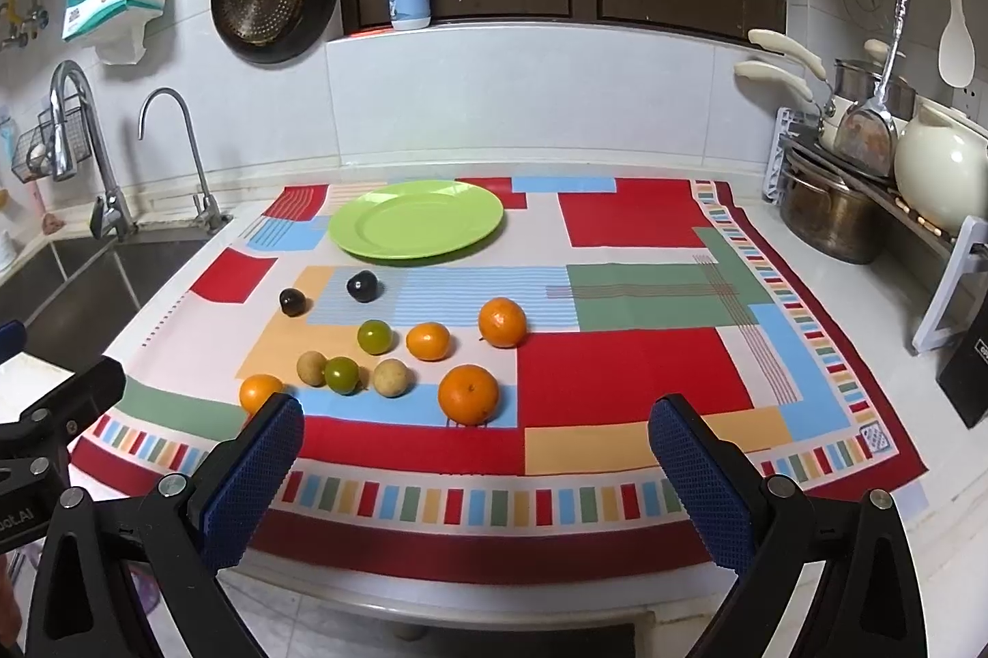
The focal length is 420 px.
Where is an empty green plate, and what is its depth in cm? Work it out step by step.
Location: (416, 219)
Endpoints: (328, 230), (505, 210)
Apparent size = √((505 - 328)² + (230 - 210)²) = 178 px
Physical size ≈ 22.0 cm
Depth = focal length × physical size / apparent size = 420 × 22.0 / 178 = 51.9 cm
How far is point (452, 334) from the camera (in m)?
0.36
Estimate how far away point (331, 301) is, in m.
0.40
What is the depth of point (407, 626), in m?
0.17
